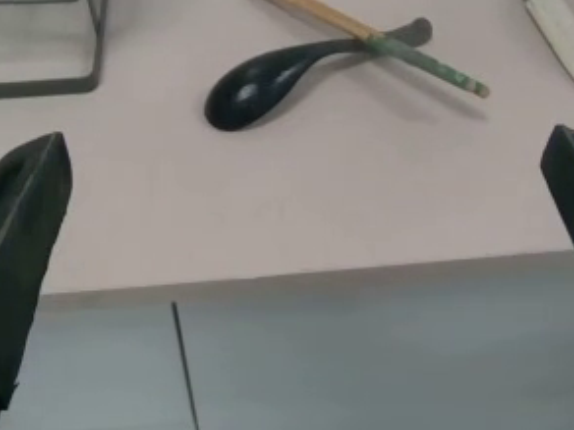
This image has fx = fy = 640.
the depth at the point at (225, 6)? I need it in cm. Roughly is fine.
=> Depth: 44 cm.
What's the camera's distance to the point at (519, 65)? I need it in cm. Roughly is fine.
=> Around 42 cm.
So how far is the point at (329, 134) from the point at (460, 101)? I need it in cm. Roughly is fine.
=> About 9 cm, straight-line.
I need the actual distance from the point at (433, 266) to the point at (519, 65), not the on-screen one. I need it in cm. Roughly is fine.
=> Close to 18 cm.
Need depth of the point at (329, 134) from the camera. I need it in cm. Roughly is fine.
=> 37 cm or so.
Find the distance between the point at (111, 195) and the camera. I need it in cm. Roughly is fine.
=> Close to 33 cm.
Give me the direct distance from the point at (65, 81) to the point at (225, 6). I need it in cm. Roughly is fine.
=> Just about 13 cm.
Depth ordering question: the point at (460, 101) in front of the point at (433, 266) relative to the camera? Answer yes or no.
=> No
